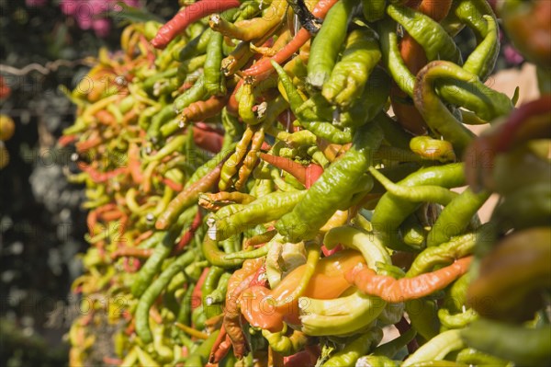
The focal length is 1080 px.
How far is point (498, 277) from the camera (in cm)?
61.5
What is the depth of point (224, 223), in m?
0.956
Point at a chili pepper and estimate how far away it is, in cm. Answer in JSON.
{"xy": [407, 283], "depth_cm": 83.0}
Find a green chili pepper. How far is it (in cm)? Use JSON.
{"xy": [331, 186], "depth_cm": 86.7}
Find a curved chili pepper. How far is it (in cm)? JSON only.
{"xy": [280, 293], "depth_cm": 90.3}
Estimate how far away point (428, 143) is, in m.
0.869
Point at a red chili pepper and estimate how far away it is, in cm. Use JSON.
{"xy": [296, 168], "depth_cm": 97.7}
